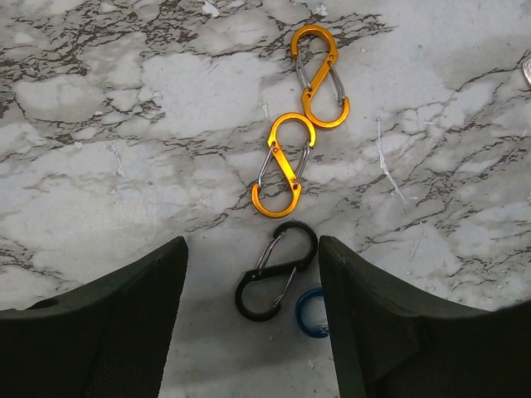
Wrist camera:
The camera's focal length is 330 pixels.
Input: open gripper how much for the black clip located at (290,269), in inches?
Output: 0.7 inches
Input: How far does the blue clip located at (318,332) sit from the black clip located at (290,269), in inches?
Output: 1.3 inches
Input: Longest visible extent of the black clip located at (290,269), in inches?
Output: 2.0 inches
Input: From where this photo was taken, how far away is the black clip located at (290,269), in inches?
Output: 6.0 inches
Input: I want to know how far the blue clip located at (318,332) is from the camera. Give it in inches.
Output: 6.0 inches
